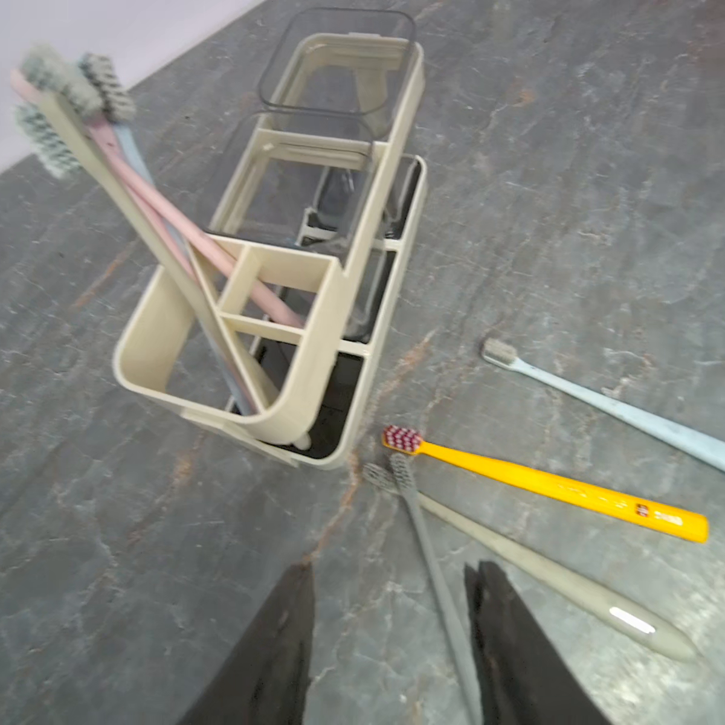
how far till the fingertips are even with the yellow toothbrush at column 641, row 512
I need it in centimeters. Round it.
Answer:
10
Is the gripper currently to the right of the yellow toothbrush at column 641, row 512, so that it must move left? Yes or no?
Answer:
no
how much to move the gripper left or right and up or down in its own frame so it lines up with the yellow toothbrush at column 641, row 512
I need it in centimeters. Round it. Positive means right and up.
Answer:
14, -8
